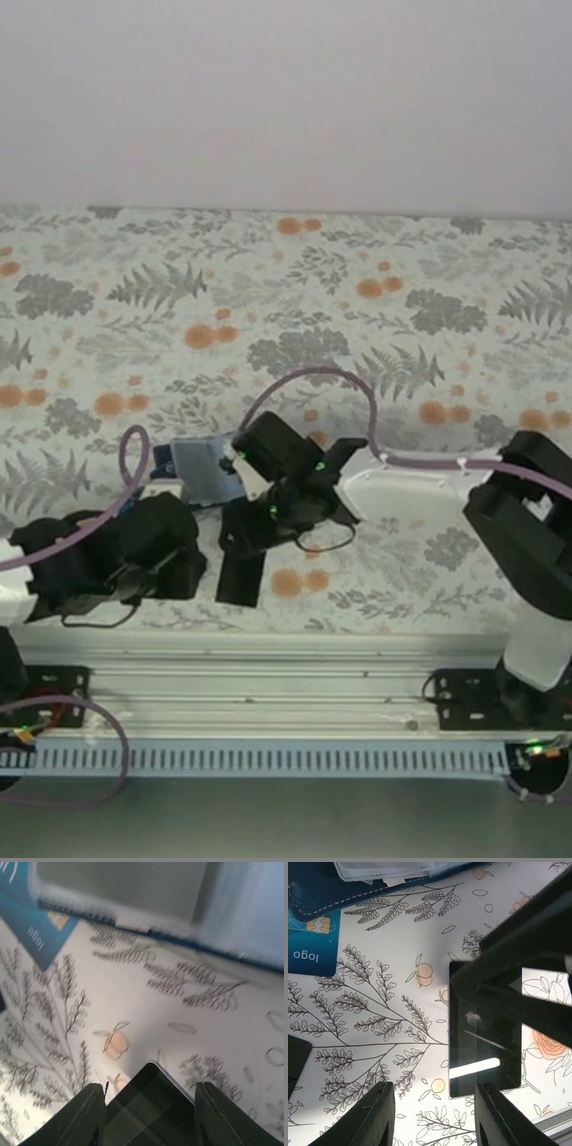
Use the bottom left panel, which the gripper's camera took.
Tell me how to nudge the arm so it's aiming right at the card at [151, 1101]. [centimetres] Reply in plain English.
About 0.0 cm to the left and 1.1 cm down.
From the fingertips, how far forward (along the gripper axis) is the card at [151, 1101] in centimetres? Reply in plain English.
About 0.8 cm along the axis.
